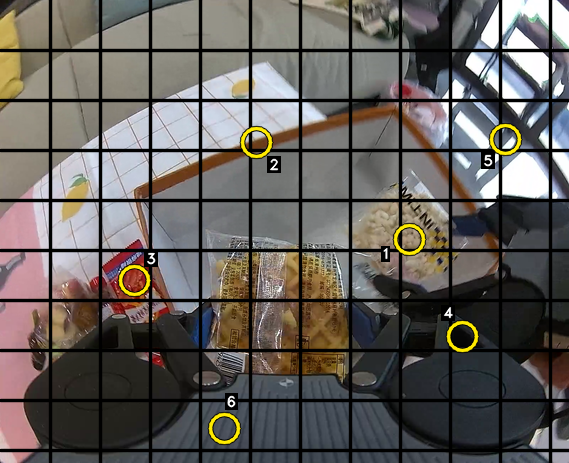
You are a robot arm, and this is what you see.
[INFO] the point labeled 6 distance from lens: 43 mm
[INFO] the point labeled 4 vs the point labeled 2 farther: the point labeled 2
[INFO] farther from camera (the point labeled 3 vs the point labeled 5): the point labeled 5
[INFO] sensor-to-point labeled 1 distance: 182 mm
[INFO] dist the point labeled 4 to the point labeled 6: 81 mm
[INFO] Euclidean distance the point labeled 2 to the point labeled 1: 146 mm
